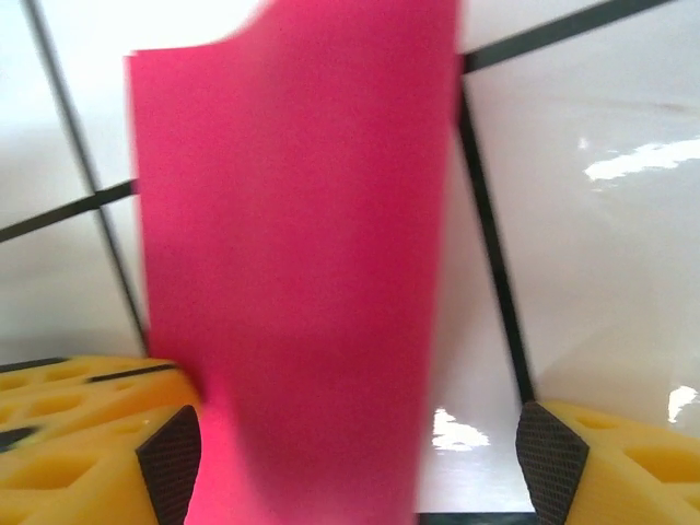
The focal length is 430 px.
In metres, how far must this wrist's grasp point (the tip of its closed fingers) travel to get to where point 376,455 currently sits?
0.020

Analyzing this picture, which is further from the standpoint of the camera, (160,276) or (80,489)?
(160,276)

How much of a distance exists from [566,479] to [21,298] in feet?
0.524

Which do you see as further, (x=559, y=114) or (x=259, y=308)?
(x=259, y=308)

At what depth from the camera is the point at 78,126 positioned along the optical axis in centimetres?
11.7

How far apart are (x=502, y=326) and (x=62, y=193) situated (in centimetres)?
12.5

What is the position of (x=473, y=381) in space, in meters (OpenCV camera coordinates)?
(0.028, 0.025, 0.096)

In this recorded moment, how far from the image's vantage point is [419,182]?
0.298 ft

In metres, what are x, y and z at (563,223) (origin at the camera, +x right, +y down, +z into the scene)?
(0.042, -0.009, 0.084)

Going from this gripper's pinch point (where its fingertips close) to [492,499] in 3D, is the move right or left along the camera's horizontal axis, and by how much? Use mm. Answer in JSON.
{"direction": "right", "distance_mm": 32}

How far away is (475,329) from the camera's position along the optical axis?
3.70 inches

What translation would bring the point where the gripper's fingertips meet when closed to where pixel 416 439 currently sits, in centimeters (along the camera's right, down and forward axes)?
(1.4, 0.7, 1.0)

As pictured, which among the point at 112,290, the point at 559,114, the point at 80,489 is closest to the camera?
the point at 80,489

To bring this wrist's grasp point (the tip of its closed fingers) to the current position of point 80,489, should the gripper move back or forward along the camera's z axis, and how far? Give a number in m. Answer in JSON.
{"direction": "back", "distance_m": 0.033}

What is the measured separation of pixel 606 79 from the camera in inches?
3.04

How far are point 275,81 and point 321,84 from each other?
0.037ft

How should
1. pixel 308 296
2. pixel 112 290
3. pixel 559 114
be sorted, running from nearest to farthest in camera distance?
1. pixel 559 114
2. pixel 308 296
3. pixel 112 290

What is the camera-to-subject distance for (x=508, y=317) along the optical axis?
91 mm

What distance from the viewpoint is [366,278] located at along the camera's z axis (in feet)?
0.323

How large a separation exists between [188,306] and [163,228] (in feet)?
0.073

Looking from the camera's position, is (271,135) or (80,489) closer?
(80,489)

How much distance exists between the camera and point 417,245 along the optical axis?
0.307 ft

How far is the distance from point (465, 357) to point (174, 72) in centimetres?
9.6

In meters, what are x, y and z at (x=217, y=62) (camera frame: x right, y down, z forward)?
(-0.031, -0.048, 0.100)

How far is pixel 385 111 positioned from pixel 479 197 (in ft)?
0.087

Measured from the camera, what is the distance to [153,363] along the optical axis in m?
0.119

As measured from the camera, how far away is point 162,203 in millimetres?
113
